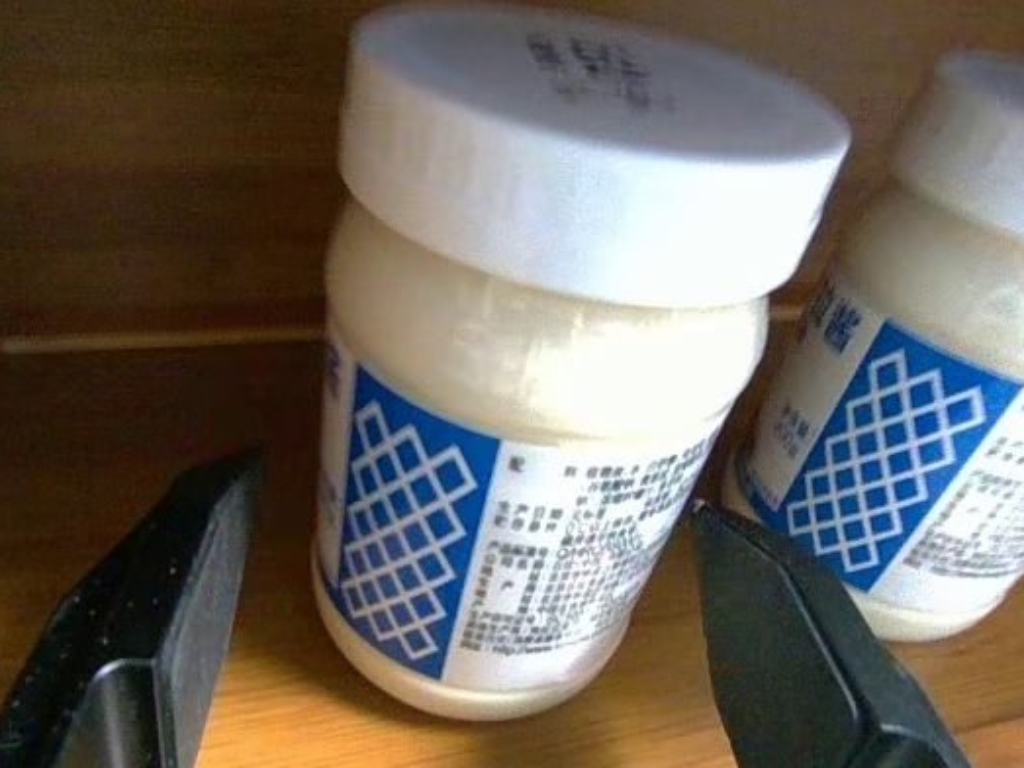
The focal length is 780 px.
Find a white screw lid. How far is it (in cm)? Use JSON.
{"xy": [564, 153], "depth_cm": 7.8}
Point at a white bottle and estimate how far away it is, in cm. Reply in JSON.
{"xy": [582, 208], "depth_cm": 8.1}
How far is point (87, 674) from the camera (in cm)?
6.6
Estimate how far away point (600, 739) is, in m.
0.142
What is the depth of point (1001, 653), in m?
0.169
